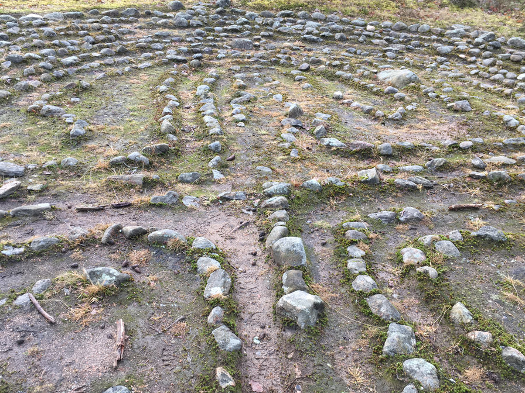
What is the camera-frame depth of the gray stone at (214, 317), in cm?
393.8
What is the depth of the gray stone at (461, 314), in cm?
401.2
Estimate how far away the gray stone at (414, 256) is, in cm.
482.8
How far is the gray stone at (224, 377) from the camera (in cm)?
333.2
